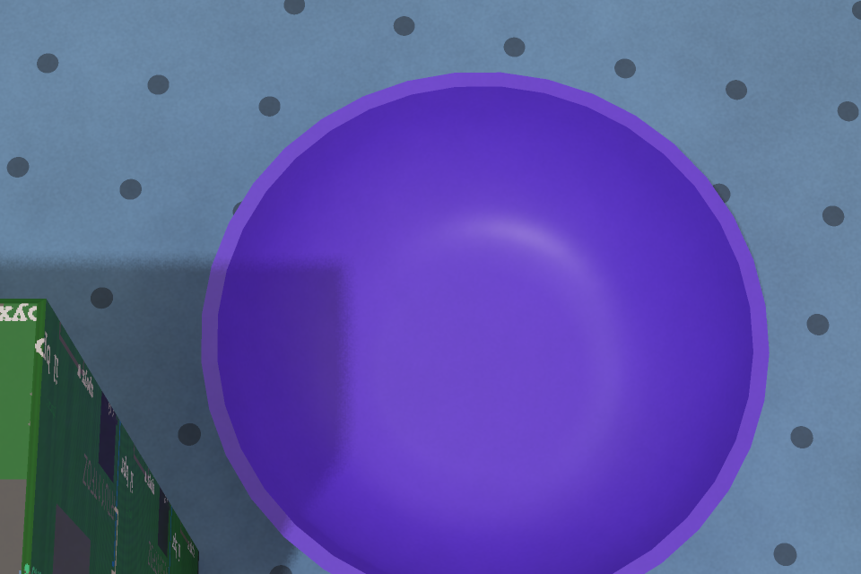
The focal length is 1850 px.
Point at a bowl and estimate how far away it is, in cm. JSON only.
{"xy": [484, 335], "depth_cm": 37.5}
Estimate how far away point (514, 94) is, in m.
0.36
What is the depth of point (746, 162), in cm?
39.1
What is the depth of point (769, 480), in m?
0.37
